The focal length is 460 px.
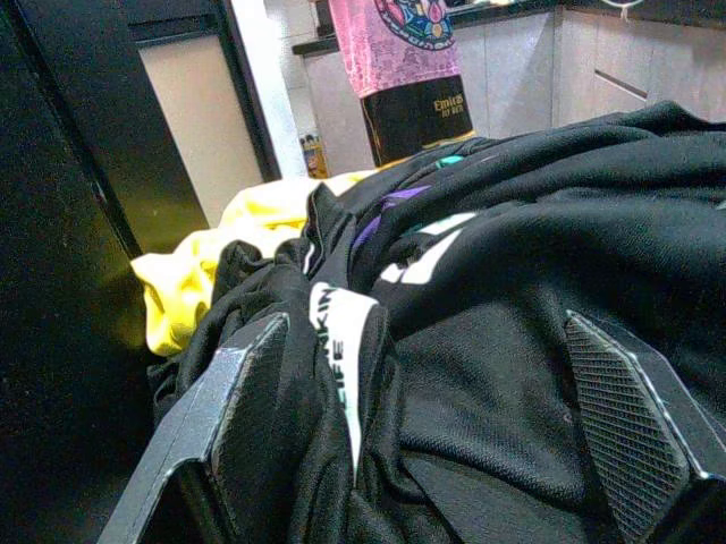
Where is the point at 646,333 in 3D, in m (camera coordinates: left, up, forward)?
(-0.073, -0.016, 0.118)

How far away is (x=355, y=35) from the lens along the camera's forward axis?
1196 mm

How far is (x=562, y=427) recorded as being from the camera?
111 mm

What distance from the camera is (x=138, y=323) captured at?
0.314 m

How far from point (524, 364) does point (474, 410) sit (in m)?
0.018

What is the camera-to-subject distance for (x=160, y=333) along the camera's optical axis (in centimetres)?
29.4

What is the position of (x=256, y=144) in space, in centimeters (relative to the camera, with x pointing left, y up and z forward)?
(24.2, 28.8, 103.5)

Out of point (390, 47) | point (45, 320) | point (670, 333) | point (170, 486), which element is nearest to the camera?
point (170, 486)

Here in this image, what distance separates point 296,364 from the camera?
0.475ft

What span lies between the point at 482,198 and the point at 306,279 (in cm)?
7.7

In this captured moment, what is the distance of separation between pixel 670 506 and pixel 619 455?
0.014 m

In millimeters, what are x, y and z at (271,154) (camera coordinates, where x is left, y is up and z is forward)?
(215, 273, 1069)

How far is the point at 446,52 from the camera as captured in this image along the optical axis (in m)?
1.223

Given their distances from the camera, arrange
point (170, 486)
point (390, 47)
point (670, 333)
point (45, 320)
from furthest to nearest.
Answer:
1. point (390, 47)
2. point (45, 320)
3. point (670, 333)
4. point (170, 486)

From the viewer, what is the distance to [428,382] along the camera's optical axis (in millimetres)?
138

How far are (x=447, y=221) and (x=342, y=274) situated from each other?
0.047m

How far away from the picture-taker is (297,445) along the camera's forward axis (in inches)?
5.10

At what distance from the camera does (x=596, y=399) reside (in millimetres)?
92

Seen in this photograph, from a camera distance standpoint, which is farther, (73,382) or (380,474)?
(73,382)

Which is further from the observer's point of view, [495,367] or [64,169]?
[64,169]

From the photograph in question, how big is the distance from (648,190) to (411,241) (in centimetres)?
8.2

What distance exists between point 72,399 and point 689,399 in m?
0.281

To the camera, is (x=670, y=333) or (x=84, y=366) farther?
(x=84, y=366)
